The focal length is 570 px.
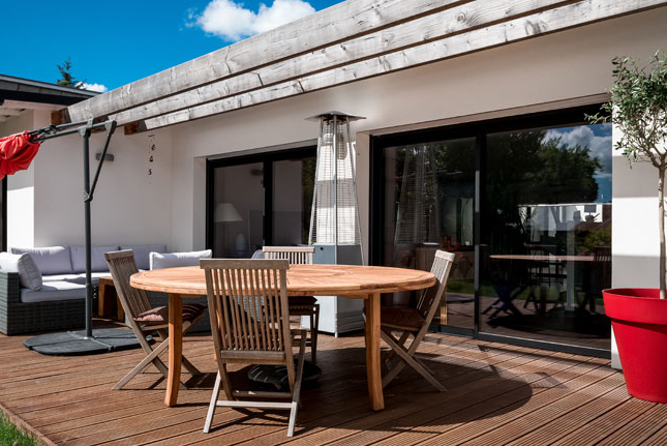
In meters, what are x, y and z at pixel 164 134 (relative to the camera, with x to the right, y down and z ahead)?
(-2.72, -1.44, 9.10)

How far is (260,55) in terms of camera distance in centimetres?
443

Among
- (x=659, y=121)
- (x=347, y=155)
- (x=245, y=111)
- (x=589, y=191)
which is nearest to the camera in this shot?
(x=659, y=121)

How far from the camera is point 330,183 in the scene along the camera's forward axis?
609 centimetres

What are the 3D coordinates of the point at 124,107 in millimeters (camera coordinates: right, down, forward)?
(-2340, -1297, 6289)

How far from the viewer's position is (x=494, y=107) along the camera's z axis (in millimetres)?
5202

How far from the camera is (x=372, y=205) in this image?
640 centimetres

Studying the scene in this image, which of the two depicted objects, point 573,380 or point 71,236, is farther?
point 71,236

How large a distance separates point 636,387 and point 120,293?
338cm

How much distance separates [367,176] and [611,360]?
304 cm

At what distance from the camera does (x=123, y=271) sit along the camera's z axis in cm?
386

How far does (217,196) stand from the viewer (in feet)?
28.7

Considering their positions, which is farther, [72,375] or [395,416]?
[72,375]

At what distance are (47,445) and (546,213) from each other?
13.9ft

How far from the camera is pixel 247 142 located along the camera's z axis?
306 inches

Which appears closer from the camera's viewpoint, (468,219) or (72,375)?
(72,375)

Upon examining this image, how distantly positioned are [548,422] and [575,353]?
6.35 ft

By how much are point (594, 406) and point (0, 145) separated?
573 centimetres

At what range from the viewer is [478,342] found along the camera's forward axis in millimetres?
5512

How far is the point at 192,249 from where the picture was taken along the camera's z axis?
8.73 metres

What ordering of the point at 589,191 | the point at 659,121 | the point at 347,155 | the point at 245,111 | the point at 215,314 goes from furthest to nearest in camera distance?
the point at 245,111, the point at 347,155, the point at 589,191, the point at 659,121, the point at 215,314

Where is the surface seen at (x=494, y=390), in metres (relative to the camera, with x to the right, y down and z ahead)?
(1.07, 1.12, 3.85)

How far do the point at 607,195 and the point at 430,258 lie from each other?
1.83m
